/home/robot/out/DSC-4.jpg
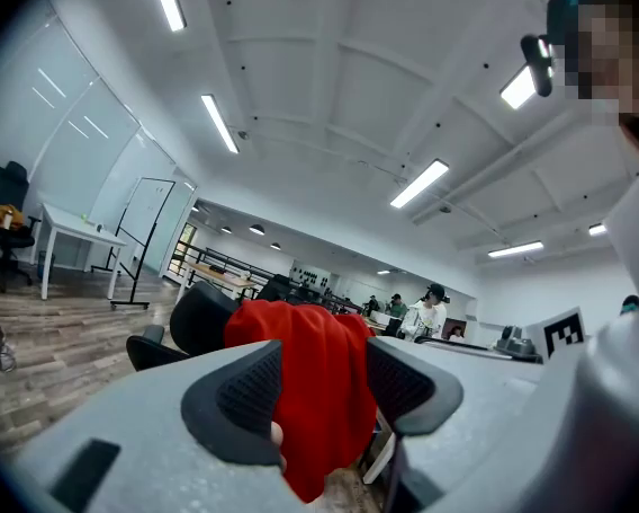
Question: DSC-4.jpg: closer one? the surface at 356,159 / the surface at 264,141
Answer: The nearer to the camera, of the surface at 356,159 and the surface at 264,141, is the surface at 356,159.

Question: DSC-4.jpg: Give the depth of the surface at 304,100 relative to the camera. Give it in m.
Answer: The surface at 304,100 is at a depth of 2.32 m.

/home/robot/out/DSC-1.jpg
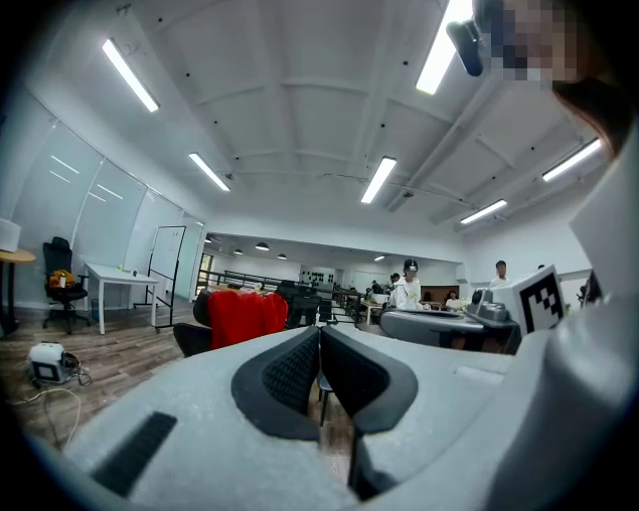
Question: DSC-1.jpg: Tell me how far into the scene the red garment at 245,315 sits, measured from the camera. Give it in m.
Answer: Along the camera's viewing axis, the red garment at 245,315 is 0.42 m out.

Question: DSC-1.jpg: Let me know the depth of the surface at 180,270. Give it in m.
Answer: The camera is separated from the surface at 180,270 by 3.36 m.

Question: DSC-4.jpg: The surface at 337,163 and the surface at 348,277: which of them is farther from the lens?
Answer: Of the surface at 337,163 and the surface at 348,277, the more distant from the viewpoint is the surface at 348,277.

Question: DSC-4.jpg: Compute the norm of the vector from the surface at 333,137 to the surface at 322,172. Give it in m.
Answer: The real-world distance between the surface at 333,137 and the surface at 322,172 is approximately 1.15 m.

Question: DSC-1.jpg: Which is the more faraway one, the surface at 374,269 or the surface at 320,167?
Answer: Checking the surface at 374,269 against the surface at 320,167, the farther from the camera turns out to be the surface at 374,269.

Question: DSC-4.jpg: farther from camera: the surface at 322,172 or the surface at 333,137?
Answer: From the camera's viewpoint, the farther of the surface at 322,172 and the surface at 333,137 is the surface at 322,172.

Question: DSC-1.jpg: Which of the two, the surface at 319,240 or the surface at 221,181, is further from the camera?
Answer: Checking the surface at 319,240 against the surface at 221,181, the farther from the camera turns out to be the surface at 319,240.

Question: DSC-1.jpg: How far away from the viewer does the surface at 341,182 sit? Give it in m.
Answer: The camera sees the surface at 341,182 at a depth of 3.89 m.

